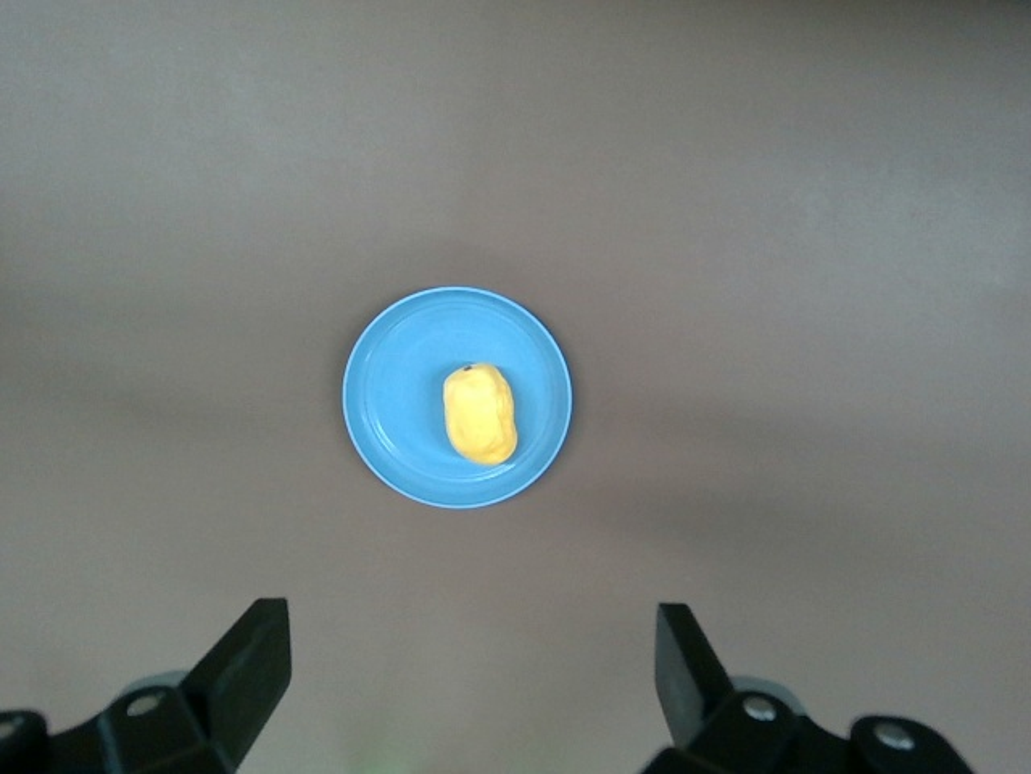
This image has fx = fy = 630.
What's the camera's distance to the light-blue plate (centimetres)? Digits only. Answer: 54.8
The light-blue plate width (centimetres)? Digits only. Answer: 20.0
